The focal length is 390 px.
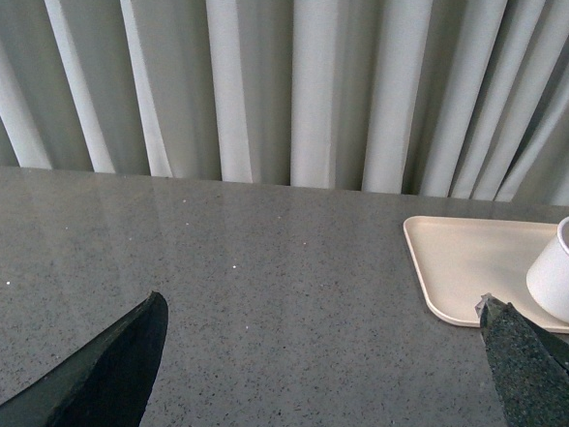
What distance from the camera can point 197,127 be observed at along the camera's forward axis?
708 mm

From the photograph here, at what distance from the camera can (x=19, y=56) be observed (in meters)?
0.656

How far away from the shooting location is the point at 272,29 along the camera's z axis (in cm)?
59.9

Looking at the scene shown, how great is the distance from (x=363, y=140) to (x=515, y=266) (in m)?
0.317

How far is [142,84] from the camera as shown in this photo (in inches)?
24.33

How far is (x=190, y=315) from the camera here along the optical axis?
0.423 metres

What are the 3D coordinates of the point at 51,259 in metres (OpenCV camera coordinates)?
(-0.309, 0.062, 0.508)

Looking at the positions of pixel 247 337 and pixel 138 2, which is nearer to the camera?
pixel 247 337

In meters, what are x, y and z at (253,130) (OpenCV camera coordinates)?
(-0.053, -0.141, 0.661)

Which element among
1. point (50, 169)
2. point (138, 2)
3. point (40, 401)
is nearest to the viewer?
point (40, 401)

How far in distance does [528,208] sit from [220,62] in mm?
565

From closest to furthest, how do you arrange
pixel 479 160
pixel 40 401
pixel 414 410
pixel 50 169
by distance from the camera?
1. pixel 40 401
2. pixel 414 410
3. pixel 479 160
4. pixel 50 169

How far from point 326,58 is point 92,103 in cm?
39.7

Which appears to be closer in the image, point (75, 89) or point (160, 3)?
point (160, 3)

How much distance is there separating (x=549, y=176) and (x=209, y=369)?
0.657 m

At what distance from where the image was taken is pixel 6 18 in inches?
24.49

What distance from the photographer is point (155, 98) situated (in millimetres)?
627

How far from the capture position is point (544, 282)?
0.418 meters

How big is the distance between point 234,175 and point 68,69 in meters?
0.318

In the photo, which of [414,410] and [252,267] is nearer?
[414,410]

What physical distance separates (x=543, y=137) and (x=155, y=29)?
62.2cm

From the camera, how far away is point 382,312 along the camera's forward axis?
0.431m

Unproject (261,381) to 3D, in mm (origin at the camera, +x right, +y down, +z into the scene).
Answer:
(-21, 155, 350)
